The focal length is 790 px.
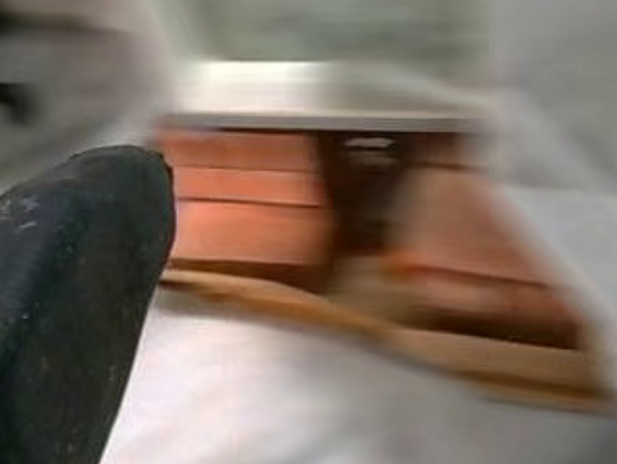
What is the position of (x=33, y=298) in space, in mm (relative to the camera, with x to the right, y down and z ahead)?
(-22, 5, 67)

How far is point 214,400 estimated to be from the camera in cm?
92.3

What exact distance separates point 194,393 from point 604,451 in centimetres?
45.0

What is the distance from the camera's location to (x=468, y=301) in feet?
2.76

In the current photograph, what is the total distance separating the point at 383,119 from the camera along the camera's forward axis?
0.84m

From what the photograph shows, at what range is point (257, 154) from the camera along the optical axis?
0.94m

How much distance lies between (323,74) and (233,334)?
328 millimetres

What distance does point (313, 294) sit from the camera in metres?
0.95

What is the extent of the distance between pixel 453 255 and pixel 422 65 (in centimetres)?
21.5

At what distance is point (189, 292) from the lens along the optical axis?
1.01 meters

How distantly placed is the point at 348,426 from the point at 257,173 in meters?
0.31

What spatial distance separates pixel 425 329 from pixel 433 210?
13.6 centimetres

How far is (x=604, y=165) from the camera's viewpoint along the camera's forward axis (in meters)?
0.55

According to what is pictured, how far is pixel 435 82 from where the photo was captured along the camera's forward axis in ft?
2.77

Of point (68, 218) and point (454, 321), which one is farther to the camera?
point (454, 321)

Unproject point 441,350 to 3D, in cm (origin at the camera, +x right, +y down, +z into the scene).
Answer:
(14.5, 12.7, 86.9)

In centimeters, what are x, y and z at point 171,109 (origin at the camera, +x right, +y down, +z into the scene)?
(-15.2, -13.8, 89.2)

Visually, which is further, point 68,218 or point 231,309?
point 231,309

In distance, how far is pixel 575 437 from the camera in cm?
84.1

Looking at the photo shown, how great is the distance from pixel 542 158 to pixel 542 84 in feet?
0.23
